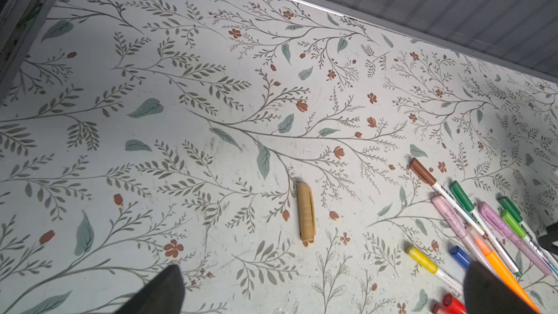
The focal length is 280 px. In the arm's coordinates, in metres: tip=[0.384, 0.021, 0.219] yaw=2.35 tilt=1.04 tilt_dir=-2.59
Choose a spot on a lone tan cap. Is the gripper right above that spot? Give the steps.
Lone tan cap: pixel (305, 212)
Going straight down, the gripper lands at: (236, 292)
Gap right in the image ≈ 0.060 m
Gap up in the image ≈ 0.070 m
Image right, in the arm's axes = (cos(yaw), sin(yaw)) = (cos(2.35), sin(2.35)) = (-0.703, 0.711)
Image up, in the arm's axes = (-sin(yaw), cos(yaw)) = (-0.711, -0.703)
Move = gap right · image right + gap up · image up = 0.060 · (-0.703, 0.711) + 0.070 · (-0.711, -0.703) = (-0.092, -0.007) m
Target = tip + move = (0.384, 0.021) + (-0.092, -0.007) = (0.292, 0.014) m
Distance to move = √((-0.092)² + (-0.007)²) = 0.092 m
Lined up (within 0.02 m)? 0.092 ≥ 0.02, so no
